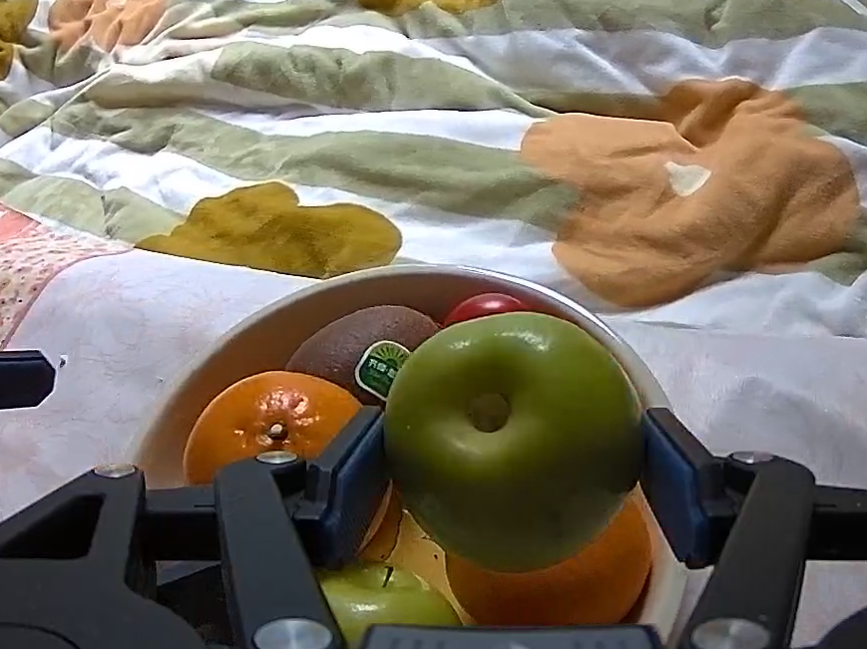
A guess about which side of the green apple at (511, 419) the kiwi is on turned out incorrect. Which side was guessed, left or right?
right
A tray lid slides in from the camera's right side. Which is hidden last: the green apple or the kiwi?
the kiwi
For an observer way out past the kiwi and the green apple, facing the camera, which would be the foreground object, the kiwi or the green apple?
the kiwi
